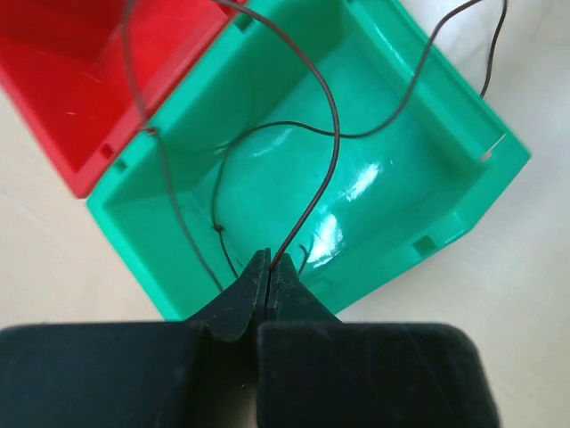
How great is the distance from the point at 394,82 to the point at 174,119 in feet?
0.36

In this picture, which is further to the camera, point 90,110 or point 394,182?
point 90,110

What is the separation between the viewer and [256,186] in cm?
22.9

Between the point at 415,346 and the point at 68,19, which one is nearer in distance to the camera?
the point at 415,346

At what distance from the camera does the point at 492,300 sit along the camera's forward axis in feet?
0.64

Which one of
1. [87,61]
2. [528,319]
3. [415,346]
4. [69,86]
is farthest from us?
[87,61]

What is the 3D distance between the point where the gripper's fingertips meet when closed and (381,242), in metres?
0.06

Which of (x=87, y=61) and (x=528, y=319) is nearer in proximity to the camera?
(x=528, y=319)

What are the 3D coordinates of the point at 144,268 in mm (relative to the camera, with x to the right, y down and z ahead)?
(-71, 25, 173)

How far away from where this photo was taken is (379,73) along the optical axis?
0.628 ft

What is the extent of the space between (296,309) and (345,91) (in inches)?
6.05

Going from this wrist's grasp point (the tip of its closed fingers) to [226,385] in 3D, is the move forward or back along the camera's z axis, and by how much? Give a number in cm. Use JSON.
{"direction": "back", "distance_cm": 9.5}

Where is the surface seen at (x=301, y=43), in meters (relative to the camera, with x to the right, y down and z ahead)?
(0.007, -0.085, 0.167)

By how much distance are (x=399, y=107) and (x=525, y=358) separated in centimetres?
15.8

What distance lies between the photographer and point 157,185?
0.20 metres

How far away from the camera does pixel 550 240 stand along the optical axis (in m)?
0.18

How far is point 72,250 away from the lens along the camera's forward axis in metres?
0.30

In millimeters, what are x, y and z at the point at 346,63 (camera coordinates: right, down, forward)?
(34, -88, 197)

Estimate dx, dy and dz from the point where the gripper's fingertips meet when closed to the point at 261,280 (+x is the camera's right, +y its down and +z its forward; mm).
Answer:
(-2, 2, -44)

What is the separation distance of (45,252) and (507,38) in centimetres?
37.6

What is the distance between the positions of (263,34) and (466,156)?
10.2 cm

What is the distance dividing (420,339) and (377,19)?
15.9cm

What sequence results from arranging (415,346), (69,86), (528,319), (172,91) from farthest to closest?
(69,86) > (528,319) > (172,91) > (415,346)

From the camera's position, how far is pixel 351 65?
0.20 m

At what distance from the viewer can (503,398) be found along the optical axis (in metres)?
0.20

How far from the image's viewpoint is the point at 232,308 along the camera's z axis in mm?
86

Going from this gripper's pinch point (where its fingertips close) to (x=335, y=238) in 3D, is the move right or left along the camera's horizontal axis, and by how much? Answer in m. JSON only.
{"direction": "right", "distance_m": 0.036}
